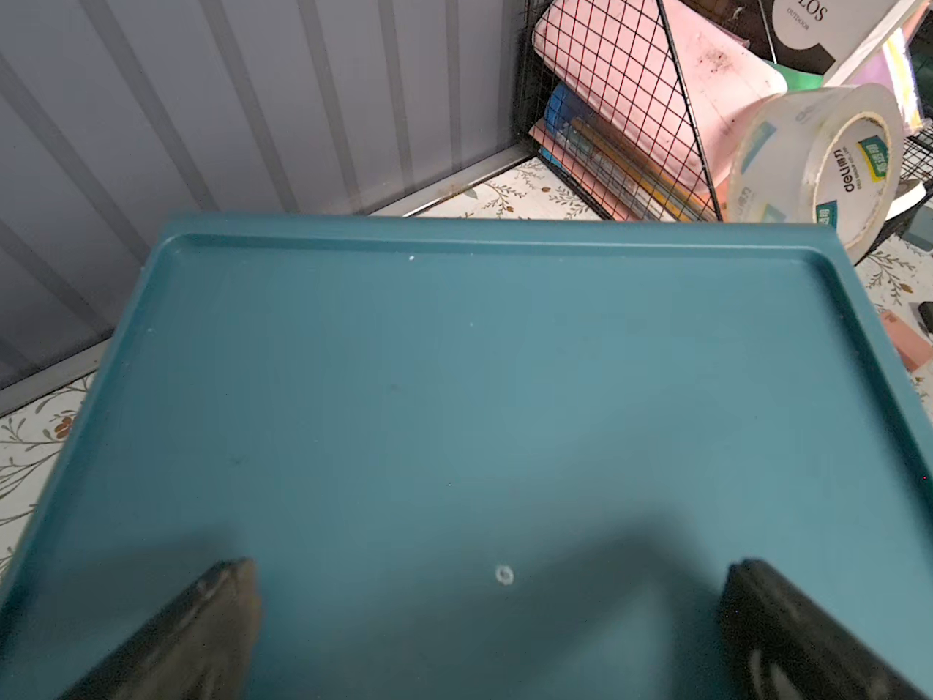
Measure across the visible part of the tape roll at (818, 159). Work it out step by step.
Actual span ≈ 10.9 cm
Edges: (745, 135), (898, 182)
Span in pixels = sqrt((898 - 745)^2 + (182 - 135)^2) = 160 px
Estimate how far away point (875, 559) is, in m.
0.102
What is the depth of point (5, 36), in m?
0.256
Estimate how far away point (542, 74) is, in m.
0.464
